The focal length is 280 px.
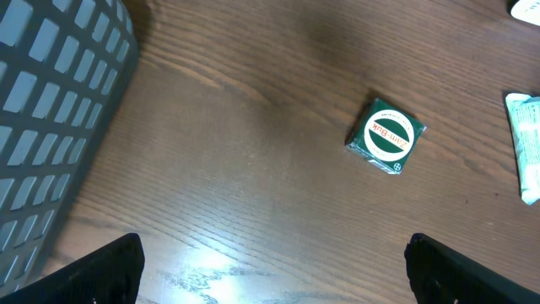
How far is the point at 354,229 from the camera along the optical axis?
315 mm

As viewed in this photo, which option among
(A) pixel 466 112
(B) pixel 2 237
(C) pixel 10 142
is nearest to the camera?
(C) pixel 10 142

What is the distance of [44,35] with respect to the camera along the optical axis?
0.565ft

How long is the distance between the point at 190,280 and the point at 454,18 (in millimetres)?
448

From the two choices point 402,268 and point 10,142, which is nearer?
point 10,142

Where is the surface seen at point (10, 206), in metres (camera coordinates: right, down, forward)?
(-0.196, 0.040, 0.203)

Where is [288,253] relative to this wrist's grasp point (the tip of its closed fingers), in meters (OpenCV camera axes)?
(0.020, 0.081, 0.215)

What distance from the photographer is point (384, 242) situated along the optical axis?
0.315m

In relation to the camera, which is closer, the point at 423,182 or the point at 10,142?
the point at 10,142

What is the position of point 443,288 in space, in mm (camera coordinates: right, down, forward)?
(48, 38, 76)

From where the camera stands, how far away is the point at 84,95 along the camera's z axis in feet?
0.767

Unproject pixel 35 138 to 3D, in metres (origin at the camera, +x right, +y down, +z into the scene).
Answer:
(-0.172, -0.011, 0.198)

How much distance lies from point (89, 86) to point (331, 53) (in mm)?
257

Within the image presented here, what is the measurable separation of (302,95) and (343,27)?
3.97 inches

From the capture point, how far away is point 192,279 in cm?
30.5

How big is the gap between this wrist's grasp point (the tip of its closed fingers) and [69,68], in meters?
0.210

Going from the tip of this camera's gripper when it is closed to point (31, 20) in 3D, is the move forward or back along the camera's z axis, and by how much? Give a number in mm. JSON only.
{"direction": "forward", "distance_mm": 66}

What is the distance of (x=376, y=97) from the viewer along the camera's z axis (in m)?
0.328

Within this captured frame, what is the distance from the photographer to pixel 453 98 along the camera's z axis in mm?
331

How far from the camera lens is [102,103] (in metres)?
0.270

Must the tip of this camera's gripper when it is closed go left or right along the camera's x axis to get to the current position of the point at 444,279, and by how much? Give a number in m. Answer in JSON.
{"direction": "right", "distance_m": 0.048}

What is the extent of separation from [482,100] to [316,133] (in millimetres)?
209

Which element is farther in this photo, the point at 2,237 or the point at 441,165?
the point at 441,165

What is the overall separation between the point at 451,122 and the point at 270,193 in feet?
0.771

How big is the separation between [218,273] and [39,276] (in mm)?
196

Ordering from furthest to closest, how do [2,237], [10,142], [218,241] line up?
[218,241], [2,237], [10,142]

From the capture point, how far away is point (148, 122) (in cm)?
31.7
